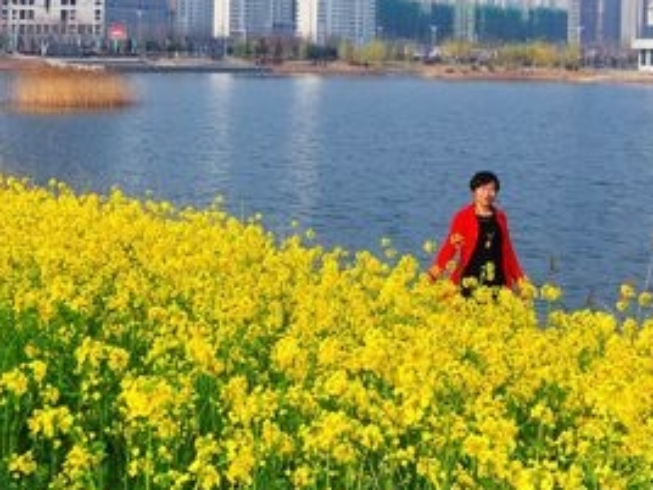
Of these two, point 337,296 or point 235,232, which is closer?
point 337,296

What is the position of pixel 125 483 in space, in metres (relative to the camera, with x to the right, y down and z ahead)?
(-0.82, 0.97, 5.10)

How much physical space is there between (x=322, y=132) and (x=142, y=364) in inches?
1993

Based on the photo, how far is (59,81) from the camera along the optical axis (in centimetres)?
6600

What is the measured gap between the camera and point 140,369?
692 centimetres

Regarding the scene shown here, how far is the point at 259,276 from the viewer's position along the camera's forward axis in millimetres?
9560

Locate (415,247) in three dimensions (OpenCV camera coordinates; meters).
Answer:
(1.62, 0.03, 23.27)

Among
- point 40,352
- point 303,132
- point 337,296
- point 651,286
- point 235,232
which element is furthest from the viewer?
point 303,132

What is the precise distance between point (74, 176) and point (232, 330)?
25327 mm

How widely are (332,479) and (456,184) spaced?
30.8m

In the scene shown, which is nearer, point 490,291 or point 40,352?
point 40,352

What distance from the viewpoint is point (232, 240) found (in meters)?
11.2

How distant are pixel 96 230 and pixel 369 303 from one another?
288cm

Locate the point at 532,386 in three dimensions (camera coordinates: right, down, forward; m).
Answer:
(1.13, 0.78, 7.08)

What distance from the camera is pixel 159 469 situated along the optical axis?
17.2 ft

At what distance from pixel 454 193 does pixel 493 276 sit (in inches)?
872

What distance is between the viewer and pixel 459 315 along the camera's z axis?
9078 millimetres

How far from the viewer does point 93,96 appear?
65.8 meters

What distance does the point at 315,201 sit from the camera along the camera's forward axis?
3065 centimetres

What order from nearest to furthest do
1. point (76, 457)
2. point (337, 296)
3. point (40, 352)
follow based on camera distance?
point (76, 457)
point (40, 352)
point (337, 296)

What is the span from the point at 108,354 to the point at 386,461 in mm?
1613

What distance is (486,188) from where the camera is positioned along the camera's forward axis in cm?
1143

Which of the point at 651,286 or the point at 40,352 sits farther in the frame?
the point at 651,286
